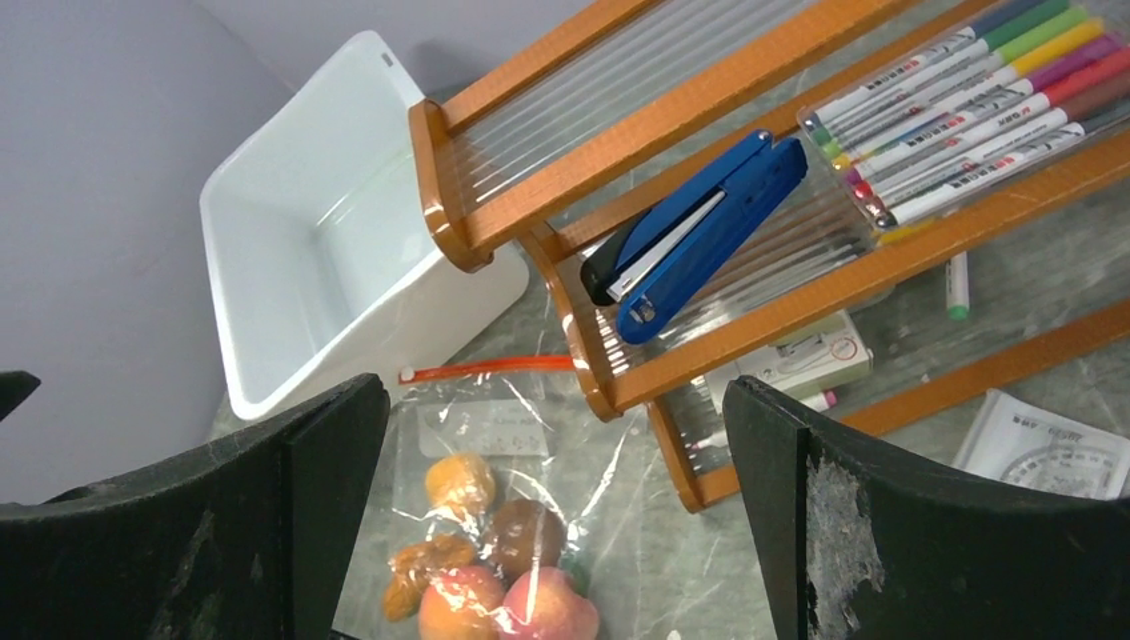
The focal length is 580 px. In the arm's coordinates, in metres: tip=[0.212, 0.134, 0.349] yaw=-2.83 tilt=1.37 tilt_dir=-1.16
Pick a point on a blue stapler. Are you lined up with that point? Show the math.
Blue stapler: pixel (661, 256)
Where the gripper would land if it went straight down: (779, 535)
Gap right in the image ≈ -0.017 m
Gap up in the image ≈ 0.142 m
Image right, in the arm's axes = (cos(yaw), sin(yaw)) = (cos(-2.83), sin(-2.83)) = (-0.952, -0.307)
Image up, in the arm's axes = (-sin(yaw), cos(yaw)) = (0.307, -0.952)
Move = gap right * image right + gap up * image up = -0.017 * (-0.952, -0.307) + 0.142 * (0.307, -0.952) = (0.060, -0.130) m
Target = tip + move = (0.212, 0.134) + (0.060, -0.130) = (0.272, 0.004) m
Length of the move = sqrt(0.060^2 + (-0.130)^2) = 0.143 m
Lined up (within 0.02 m)? 0.143 >= 0.02, so no
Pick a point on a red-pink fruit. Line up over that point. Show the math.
Red-pink fruit: pixel (547, 614)
Where the gripper would land if it went straight down: (779, 535)
Gap right in the image ≈ -0.157 m
Gap up in the image ≈ -0.050 m
Image right, in the arm's axes = (cos(yaw), sin(yaw)) = (cos(-2.83), sin(-2.83)) = (-0.952, -0.307)
Image up, in the arm's axes = (-sin(yaw), cos(yaw)) = (0.307, -0.952)
Move = gap right * image right + gap up * image up = -0.157 * (-0.952, -0.307) + (-0.050) * (0.307, -0.952) = (0.134, 0.096) m
Target = tip + move = (0.212, 0.134) + (0.134, 0.096) = (0.346, 0.230) m
Length of the move = sqrt(0.134^2 + 0.096^2) = 0.165 m
Lined up before moving (within 0.02 m)? 0.165 >= 0.02, so no
